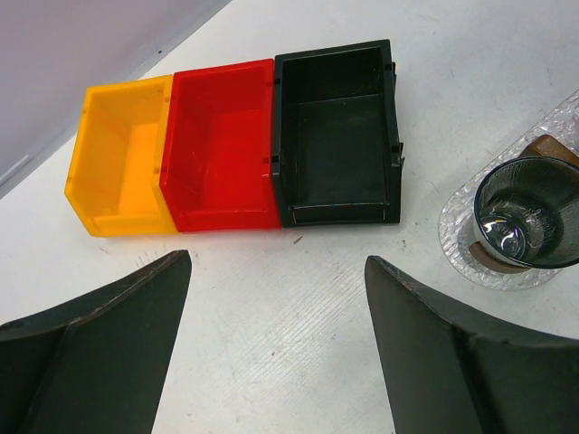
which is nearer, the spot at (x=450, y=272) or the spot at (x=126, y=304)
The spot at (x=126, y=304).
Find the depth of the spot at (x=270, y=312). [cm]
~38.4 centimetres.
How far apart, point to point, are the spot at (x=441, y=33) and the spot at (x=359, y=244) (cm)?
~28.3 centimetres.
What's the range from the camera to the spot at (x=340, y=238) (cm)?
~38.9 centimetres.
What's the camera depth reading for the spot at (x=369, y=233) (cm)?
~38.4 centimetres.
